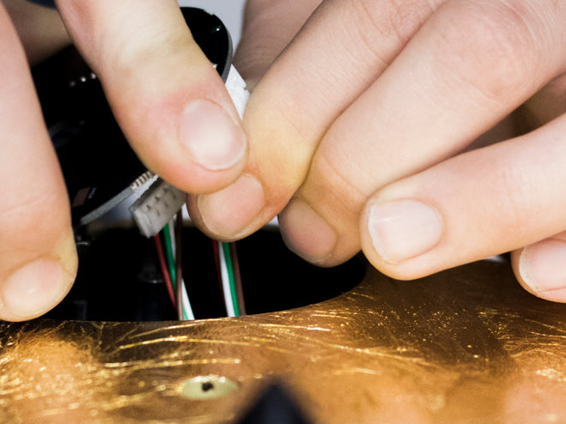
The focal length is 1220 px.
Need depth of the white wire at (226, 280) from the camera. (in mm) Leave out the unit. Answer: 263
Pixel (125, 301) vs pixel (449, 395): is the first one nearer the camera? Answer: no
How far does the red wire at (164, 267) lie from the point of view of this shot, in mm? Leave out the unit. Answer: 259
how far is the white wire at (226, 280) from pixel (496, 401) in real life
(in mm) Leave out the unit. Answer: 80
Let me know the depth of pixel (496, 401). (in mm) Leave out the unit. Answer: 200
